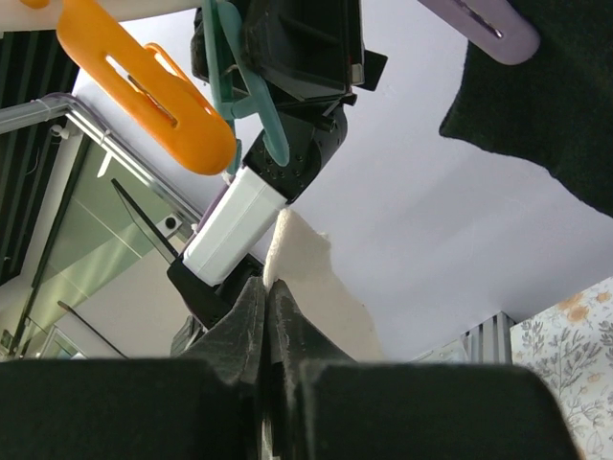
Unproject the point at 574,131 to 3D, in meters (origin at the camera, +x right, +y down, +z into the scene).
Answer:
(0.103, -0.038, 0.169)

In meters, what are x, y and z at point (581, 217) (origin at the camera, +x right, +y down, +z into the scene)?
(0.401, -0.019, 0.637)

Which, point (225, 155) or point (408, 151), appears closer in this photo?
point (225, 155)

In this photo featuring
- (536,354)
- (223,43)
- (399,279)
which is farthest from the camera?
(399,279)

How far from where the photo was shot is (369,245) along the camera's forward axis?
0.786m

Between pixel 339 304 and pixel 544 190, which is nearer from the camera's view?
pixel 339 304

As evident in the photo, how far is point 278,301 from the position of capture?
114mm

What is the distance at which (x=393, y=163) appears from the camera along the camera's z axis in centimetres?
69.8

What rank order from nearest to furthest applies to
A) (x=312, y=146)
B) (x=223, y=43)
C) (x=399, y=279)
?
(x=223, y=43)
(x=312, y=146)
(x=399, y=279)

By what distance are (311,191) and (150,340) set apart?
1967mm

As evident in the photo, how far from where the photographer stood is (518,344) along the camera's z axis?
659mm

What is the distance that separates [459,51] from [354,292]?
46.8 cm

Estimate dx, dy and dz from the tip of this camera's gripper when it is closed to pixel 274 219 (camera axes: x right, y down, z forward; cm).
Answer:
(-1.8, -3.0, 24.6)

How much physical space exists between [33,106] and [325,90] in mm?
827

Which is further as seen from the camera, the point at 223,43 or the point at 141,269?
the point at 141,269

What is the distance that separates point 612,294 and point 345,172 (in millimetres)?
418

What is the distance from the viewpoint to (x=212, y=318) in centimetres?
48.4

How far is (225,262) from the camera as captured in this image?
459mm

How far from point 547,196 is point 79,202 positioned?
3.486 meters

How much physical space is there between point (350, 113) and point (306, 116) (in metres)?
0.400

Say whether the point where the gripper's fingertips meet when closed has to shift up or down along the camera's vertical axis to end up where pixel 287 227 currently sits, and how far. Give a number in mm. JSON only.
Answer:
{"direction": "up", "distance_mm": 21}

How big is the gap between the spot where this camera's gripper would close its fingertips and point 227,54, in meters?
0.087

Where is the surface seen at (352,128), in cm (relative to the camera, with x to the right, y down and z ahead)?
(7.5, -16.6, 69.3)

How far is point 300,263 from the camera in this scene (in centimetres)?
15.0

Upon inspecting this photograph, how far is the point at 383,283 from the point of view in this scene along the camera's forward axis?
2.667 ft

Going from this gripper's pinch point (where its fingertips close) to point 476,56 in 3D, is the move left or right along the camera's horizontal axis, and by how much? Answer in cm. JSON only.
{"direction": "right", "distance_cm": 7.8}

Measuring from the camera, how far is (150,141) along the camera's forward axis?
838 millimetres
